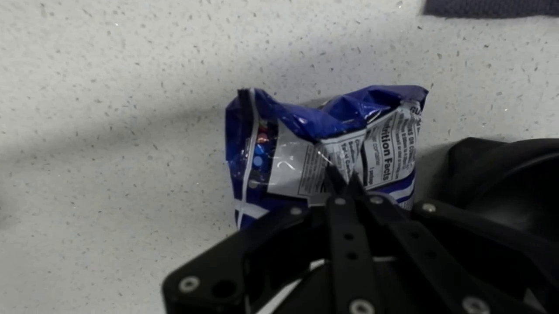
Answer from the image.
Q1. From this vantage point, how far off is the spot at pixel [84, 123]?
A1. about 211 mm

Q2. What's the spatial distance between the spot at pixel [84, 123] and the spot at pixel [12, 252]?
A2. about 141 mm

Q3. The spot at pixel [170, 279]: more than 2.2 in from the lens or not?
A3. yes

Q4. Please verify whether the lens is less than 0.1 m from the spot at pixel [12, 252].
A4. no

